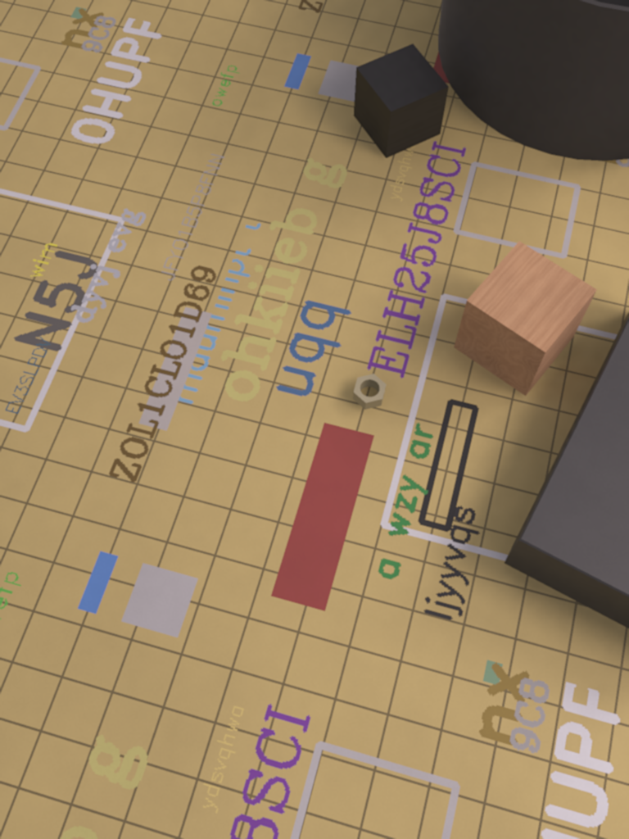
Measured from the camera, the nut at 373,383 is 51 centimetres away.
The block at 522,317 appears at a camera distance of 48 centimetres.
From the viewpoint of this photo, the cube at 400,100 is 55 centimetres away.
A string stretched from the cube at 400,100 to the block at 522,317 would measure 17 centimetres.
